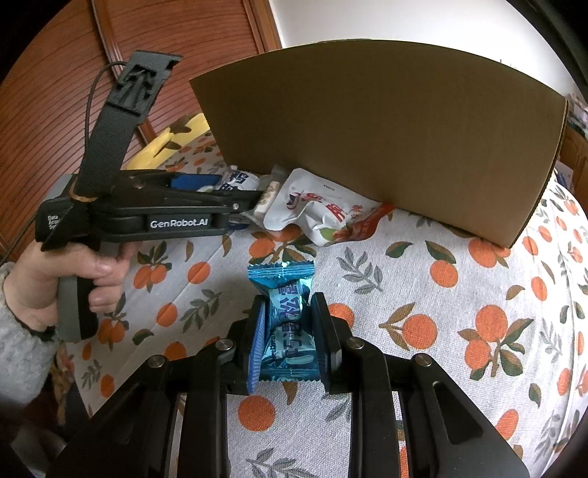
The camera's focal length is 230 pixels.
depth at the white-and-red pouch (inches): 6
depth at the glossy blue candy wrapper (inches): 4
spatial distance the white-and-red pouch near (329, 213) to the glossy blue candy wrapper near (289, 357) (inches): 4
the white-and-red pouch width (inches): 3
